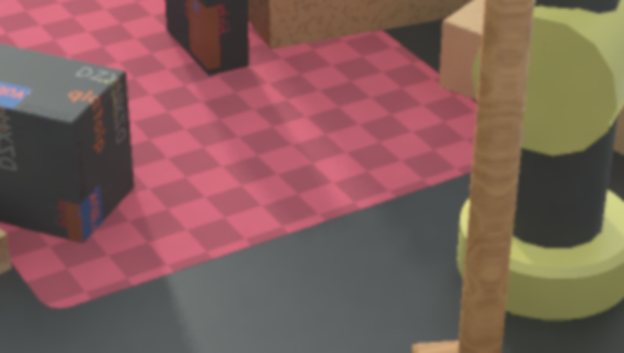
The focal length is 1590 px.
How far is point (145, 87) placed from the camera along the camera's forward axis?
1.036 m

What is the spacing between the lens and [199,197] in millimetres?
932

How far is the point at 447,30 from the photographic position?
3.329ft

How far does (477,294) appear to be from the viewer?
0.678 meters

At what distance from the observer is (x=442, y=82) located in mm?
1037

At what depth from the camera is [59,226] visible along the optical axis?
0.892 m
